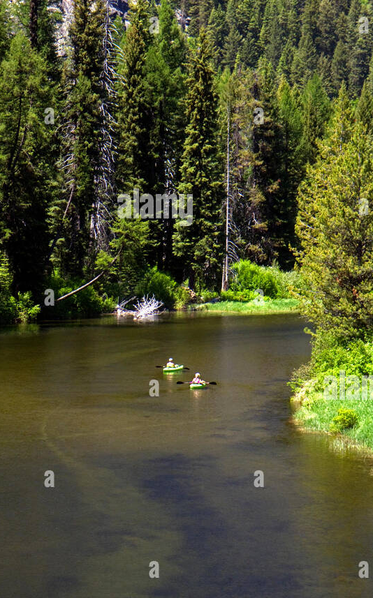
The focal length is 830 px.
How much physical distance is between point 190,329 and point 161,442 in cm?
2667

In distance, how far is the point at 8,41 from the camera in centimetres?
6269

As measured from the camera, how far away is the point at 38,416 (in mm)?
27650

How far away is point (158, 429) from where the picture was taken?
86.5 ft

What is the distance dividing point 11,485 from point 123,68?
165ft

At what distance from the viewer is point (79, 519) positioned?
18233 millimetres

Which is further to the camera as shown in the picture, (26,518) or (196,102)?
(196,102)

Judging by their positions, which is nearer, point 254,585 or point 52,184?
point 254,585

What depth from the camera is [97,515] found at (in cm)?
1848

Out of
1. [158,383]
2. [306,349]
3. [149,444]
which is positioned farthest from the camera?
[306,349]

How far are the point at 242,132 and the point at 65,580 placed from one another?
2634 inches

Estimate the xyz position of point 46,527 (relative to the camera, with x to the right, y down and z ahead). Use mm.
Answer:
(-2942, 4791, 17662)

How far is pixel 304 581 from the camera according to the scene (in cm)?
1517

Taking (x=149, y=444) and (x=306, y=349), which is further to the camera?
(x=306, y=349)

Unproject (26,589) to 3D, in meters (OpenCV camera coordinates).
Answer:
(-2.77, 5.01, 14.63)

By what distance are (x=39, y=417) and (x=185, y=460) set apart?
6.78 meters

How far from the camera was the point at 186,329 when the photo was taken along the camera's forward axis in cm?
5127

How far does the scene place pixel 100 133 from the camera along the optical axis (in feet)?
201

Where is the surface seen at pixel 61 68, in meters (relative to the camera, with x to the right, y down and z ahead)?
(-9.50, -17.62, 61.90)

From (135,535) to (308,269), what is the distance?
1683 centimetres

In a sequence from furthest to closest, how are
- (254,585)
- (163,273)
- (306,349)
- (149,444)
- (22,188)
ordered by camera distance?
(163,273), (22,188), (306,349), (149,444), (254,585)

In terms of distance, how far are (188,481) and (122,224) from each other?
133 ft

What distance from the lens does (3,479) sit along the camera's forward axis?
68.5 feet
